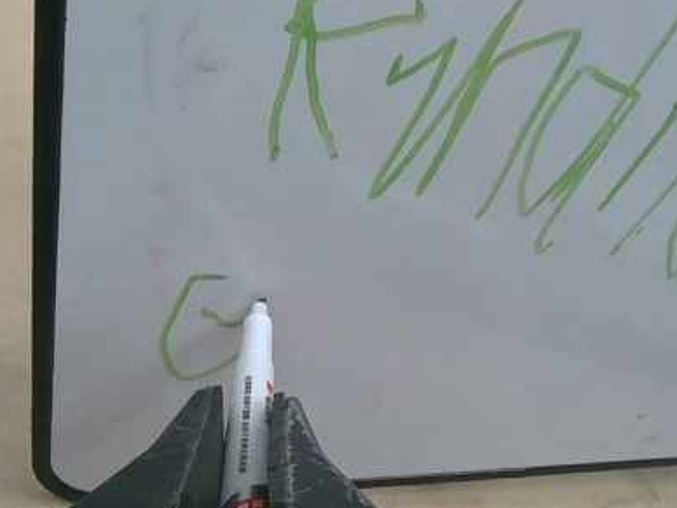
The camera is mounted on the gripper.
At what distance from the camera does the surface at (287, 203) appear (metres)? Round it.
The surface at (287, 203) sits about 0.16m away.
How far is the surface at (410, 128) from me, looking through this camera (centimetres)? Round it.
About 16cm.
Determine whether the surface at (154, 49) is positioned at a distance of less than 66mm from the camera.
no
